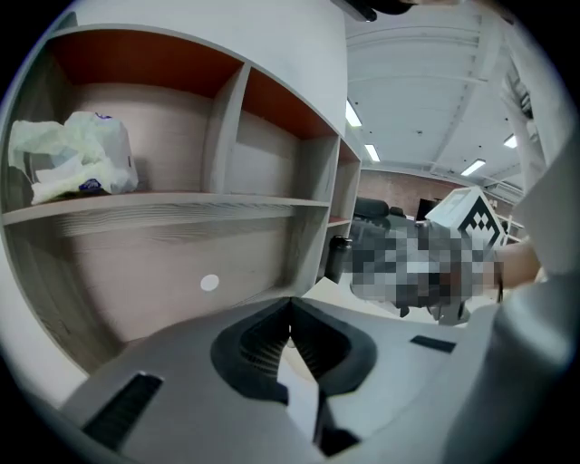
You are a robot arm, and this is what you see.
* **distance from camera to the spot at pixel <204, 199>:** 15.0 cm.
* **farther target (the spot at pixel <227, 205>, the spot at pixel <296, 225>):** The spot at pixel <296, 225>.
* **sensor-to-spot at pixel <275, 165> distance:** 37.8 cm.
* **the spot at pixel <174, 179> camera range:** 20.8 cm.
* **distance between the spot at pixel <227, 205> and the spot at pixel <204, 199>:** 14.3 cm.
